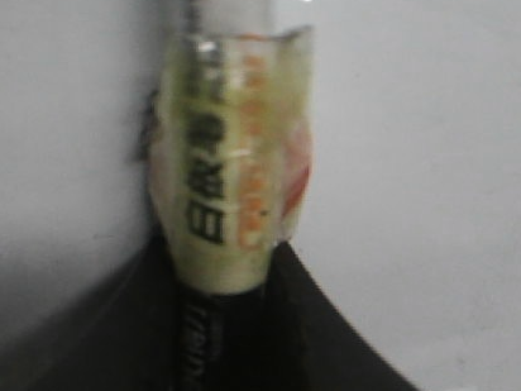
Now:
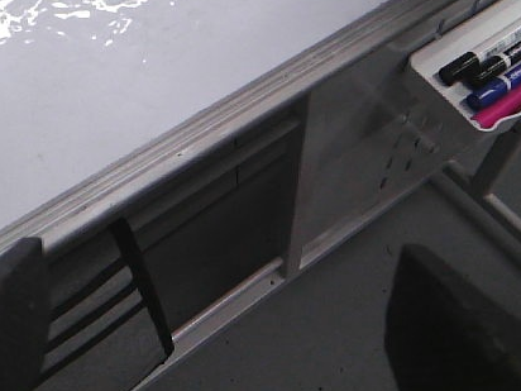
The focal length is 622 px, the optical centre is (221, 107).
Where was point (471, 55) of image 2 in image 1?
out of view
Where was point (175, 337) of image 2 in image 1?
out of view
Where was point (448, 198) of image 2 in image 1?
out of view
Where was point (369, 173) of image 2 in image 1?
out of view
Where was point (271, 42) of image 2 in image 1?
out of view
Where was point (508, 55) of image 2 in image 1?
out of view
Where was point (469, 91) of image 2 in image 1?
out of view
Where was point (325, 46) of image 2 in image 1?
out of view
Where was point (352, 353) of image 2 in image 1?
out of view
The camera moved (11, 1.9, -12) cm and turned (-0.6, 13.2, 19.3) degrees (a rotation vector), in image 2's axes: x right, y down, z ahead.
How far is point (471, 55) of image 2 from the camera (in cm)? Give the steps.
Same point in image 1: out of view, so can't triangulate
Estimated depth ≈ 51.2 cm
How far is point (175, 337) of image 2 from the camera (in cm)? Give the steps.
Same point in image 1: out of view, so can't triangulate
Estimated depth ≈ 62.6 cm
